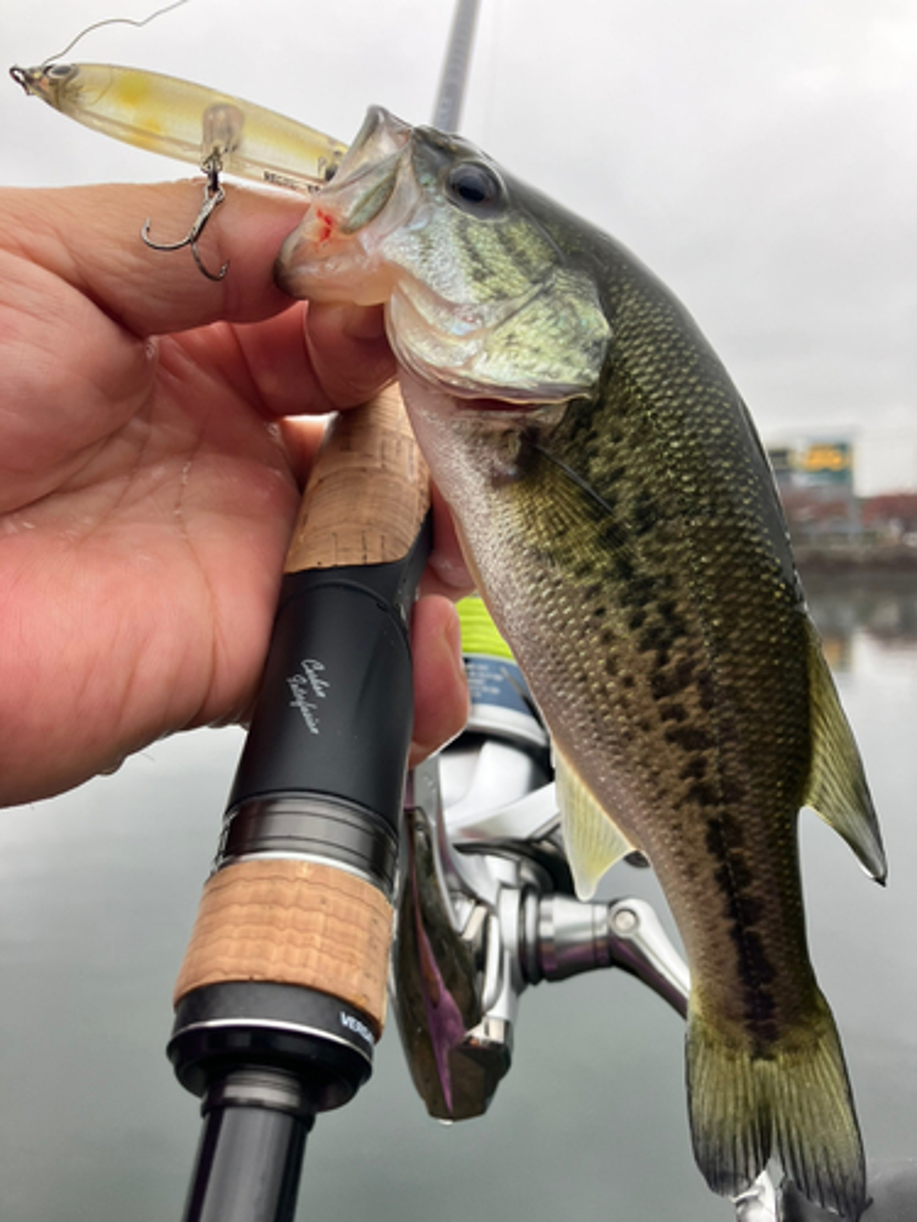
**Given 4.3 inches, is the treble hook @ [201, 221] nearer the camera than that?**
No.

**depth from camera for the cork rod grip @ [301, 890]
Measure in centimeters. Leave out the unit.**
15.3

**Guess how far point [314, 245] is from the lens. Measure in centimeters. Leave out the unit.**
19.2

